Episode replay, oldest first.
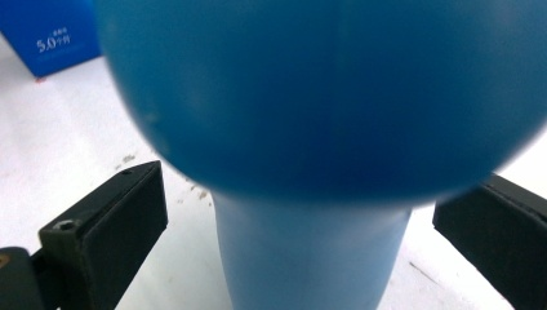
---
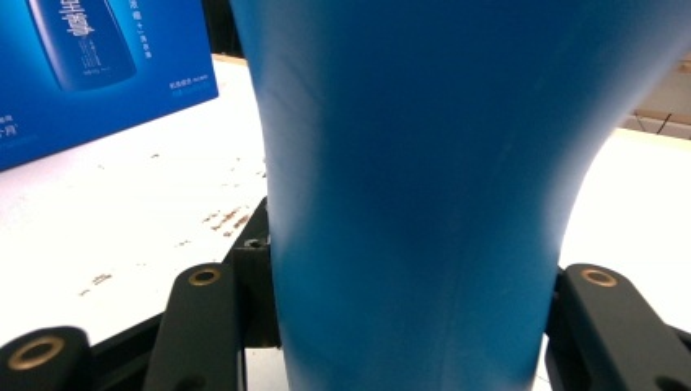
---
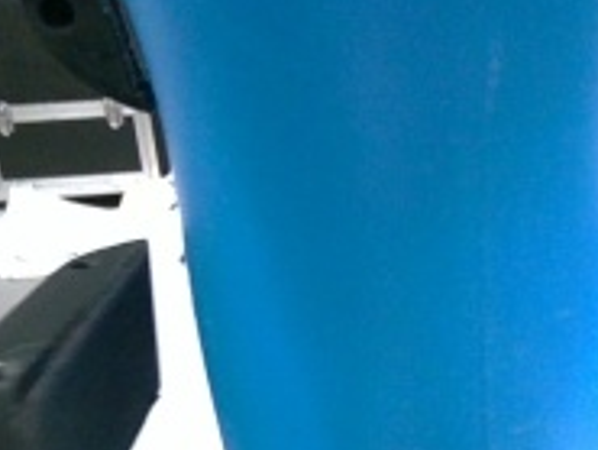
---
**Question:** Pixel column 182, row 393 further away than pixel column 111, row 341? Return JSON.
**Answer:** {"result": true}

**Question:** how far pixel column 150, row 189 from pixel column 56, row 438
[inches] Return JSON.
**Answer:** {"result_in": 18.0}

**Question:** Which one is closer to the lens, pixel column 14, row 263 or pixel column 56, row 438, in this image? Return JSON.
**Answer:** {"result": "pixel column 56, row 438"}

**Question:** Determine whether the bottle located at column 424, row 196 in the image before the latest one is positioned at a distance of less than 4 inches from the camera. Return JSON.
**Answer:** {"result": true}

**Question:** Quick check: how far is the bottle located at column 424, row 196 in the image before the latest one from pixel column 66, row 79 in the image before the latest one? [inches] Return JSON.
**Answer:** {"result_in": 14.5}

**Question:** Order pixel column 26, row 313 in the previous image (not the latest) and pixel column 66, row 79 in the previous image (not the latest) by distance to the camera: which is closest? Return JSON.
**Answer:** {"result": "pixel column 26, row 313 in the previous image (not the latest)"}

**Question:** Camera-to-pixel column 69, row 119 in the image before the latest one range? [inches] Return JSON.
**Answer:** {"result_in": 12.3}

